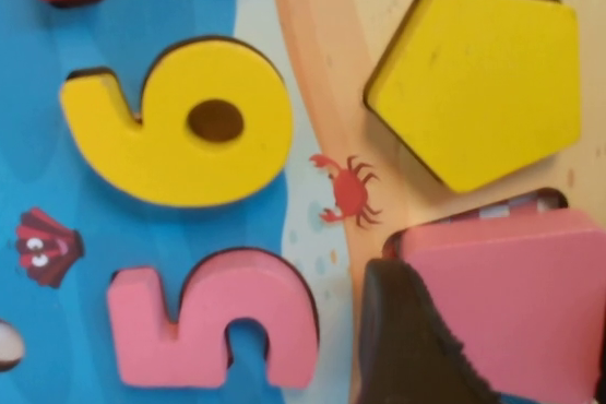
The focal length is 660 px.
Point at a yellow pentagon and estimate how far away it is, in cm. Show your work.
Location: (475, 94)
Opposite edges: (395, 33), (578, 136)
Span in the image = sqrt((578 - 395)**2 + (136 - 33)**2) = 210 px
Real span ~ 3.5 cm
Depth = focal length * real span / span in the image = 660 * 3.5 / 210 = 11.0 cm
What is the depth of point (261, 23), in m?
0.12
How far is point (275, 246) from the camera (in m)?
0.12
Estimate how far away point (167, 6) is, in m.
0.12
